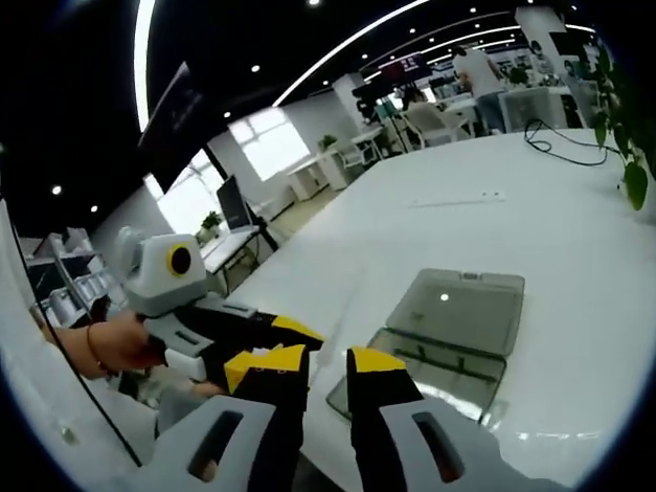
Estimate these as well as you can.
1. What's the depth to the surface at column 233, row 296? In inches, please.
27.9 inches
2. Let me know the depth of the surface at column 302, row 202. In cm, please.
497.6 centimeters
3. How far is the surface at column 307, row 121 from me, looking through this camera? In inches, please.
209.0 inches
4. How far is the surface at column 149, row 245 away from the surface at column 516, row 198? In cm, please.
60.6 centimeters
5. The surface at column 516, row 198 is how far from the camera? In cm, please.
34.6 centimeters
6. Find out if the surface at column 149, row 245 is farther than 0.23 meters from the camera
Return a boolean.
false
